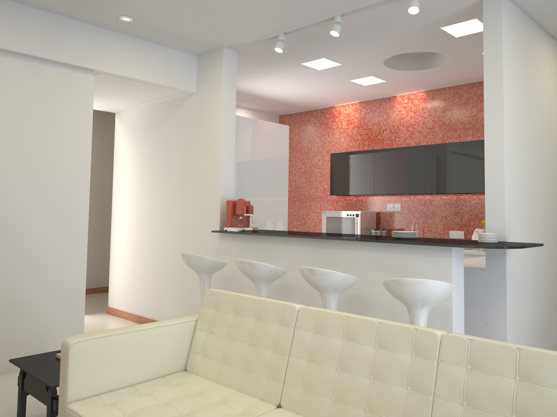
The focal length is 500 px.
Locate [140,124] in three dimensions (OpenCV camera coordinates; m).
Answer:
(-1.79, -1.09, 6.44)

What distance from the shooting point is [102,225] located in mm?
8579

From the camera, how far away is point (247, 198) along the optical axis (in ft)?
19.1

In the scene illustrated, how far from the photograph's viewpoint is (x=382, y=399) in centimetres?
217

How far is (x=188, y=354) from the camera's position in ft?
10.1

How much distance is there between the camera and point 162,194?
6055mm

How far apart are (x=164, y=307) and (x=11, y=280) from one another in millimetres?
1944

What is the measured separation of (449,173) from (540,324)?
2.47m

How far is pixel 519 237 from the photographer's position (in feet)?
13.4

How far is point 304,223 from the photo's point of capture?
8579 mm

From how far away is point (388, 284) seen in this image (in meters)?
3.24

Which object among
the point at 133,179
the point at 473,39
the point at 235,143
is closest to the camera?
the point at 473,39

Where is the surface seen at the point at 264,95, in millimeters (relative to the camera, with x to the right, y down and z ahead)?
(-221, -1729, 7568)

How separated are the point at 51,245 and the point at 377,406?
11.5 ft

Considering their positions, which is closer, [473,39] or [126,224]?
[473,39]

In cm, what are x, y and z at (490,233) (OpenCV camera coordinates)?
(159, 19, 374)

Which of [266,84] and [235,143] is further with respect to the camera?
[266,84]

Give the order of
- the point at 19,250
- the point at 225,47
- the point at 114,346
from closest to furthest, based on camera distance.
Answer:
1. the point at 114,346
2. the point at 19,250
3. the point at 225,47

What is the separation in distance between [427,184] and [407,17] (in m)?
2.74

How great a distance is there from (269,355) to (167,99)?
4148 mm

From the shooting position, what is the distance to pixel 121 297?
665cm

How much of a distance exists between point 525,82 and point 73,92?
4113mm

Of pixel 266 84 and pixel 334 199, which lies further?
pixel 334 199
